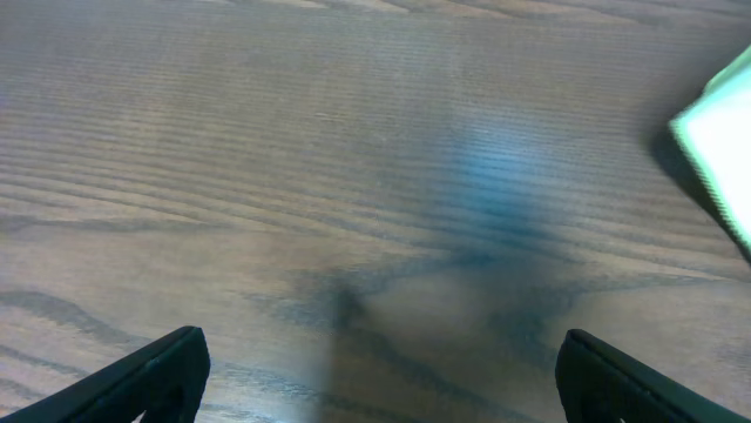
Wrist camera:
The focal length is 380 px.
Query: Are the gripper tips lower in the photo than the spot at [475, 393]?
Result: No.
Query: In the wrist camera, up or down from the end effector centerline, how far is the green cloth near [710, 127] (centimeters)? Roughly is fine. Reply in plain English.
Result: The gripper-frame vertical offset from the gripper line to the green cloth near [710, 127] comes out to 3 cm up.
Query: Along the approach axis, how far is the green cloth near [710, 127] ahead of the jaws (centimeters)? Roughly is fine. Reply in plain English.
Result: In the pointing direction, the distance still to close between the jaws and the green cloth near [710, 127] is 12 cm.
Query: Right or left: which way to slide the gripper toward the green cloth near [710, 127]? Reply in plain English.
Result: In the photo, the green cloth near [710, 127] is found to the right of the gripper.
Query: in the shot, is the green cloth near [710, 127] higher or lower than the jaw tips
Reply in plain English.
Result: The green cloth near [710, 127] is higher in the shot.
